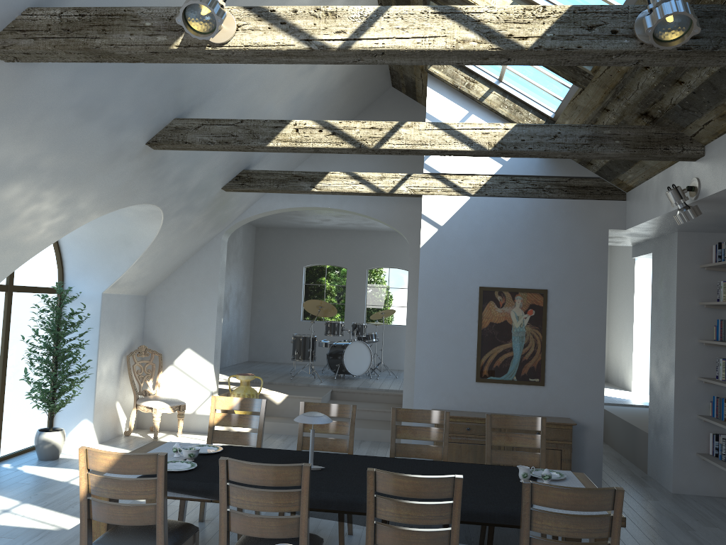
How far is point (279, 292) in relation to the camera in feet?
45.1

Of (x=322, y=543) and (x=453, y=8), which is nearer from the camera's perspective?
(x=453, y=8)

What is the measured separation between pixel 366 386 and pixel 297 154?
13.5 ft

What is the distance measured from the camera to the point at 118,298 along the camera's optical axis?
7.90 m

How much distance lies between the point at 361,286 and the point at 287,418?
5.01 metres

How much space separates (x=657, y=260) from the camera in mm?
7335

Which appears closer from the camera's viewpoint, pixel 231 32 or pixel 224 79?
pixel 231 32

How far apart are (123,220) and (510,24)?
17.2ft

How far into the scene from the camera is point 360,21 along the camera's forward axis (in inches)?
126

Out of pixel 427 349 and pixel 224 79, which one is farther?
pixel 427 349

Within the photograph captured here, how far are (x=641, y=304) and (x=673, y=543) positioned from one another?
6953 mm

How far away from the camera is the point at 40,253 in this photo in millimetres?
7141

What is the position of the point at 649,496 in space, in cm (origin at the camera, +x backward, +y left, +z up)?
(-646, -295, -230)

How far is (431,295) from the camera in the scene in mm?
7009

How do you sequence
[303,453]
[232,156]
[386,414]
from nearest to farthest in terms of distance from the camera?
[303,453], [232,156], [386,414]

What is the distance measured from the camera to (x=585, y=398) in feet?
22.2

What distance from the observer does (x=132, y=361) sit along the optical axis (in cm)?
835

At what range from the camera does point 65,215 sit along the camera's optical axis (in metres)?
5.47

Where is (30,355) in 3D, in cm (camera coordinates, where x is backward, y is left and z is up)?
(-705, 373, -93)

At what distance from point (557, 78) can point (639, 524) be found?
4163 mm

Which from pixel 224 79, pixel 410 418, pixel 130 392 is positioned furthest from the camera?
pixel 130 392

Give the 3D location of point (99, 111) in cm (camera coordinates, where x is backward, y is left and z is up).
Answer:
(-459, 192, 117)

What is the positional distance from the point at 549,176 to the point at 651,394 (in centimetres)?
283
